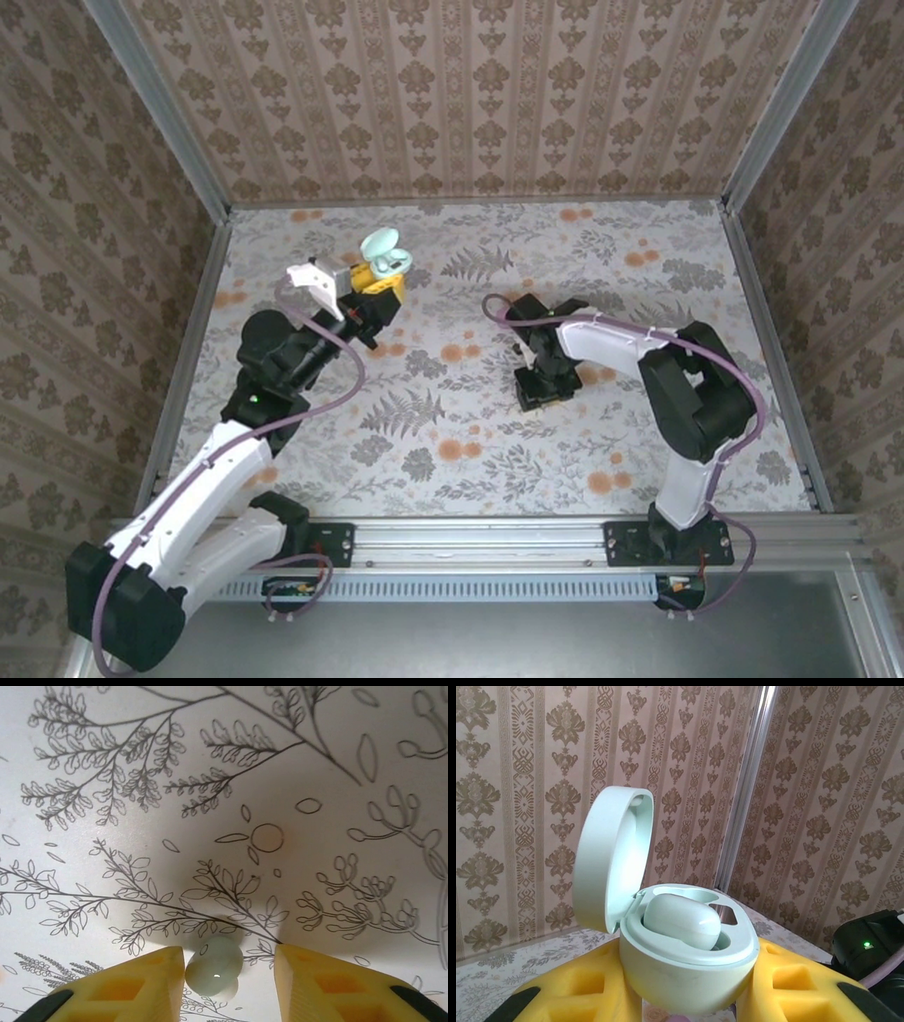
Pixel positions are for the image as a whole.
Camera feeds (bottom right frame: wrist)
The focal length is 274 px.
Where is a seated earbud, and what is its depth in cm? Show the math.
Pixel: (681, 921)
Edge pixels: (648, 905), (719, 933)
Apparent span = sqrt((719 - 648)^2 + (933 - 905)^2) = 76 px
Actual span ≈ 2.0 cm
Depth = focal length * actual span / apparent span = 274 * 2.0 / 76 = 7.2 cm
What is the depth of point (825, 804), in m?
0.731
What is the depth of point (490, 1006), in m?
0.418
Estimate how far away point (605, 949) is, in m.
0.078
